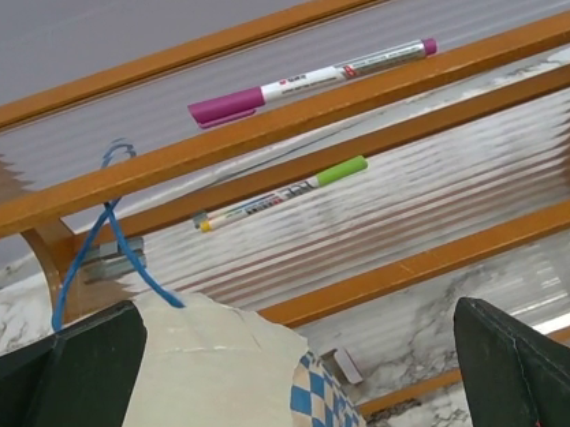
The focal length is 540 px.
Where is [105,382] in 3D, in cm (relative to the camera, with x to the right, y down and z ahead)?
(-4.1, 3.9, 12.4)

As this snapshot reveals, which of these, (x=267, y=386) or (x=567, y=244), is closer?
(x=267, y=386)

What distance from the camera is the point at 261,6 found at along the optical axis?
21.53 inches

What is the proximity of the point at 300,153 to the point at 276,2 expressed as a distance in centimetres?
18.0

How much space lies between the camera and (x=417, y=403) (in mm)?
467

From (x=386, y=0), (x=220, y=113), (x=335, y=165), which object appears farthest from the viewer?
(x=335, y=165)

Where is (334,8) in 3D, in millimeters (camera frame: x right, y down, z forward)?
(31, -127, 338)

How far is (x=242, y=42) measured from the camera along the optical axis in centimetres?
34.1

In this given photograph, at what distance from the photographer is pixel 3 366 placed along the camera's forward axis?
96mm

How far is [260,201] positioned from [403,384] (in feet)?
0.70

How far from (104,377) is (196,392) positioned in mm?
119

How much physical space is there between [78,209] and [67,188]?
1.4 centimetres

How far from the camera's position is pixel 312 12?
0.34m

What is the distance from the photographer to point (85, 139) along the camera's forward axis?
0.34m

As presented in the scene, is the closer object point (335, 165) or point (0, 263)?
point (335, 165)

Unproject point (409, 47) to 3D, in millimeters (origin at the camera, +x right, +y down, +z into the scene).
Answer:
(70, -94, 303)

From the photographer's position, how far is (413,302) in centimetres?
52.4

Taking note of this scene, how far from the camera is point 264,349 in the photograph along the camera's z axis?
249 millimetres

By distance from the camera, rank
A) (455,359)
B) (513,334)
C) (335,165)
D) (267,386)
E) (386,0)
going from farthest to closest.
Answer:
(455,359) → (335,165) → (386,0) → (267,386) → (513,334)

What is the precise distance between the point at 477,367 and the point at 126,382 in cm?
8.8

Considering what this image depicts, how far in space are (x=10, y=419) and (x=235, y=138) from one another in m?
0.22

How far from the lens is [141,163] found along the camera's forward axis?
30.8cm

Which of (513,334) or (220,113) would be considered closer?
(513,334)
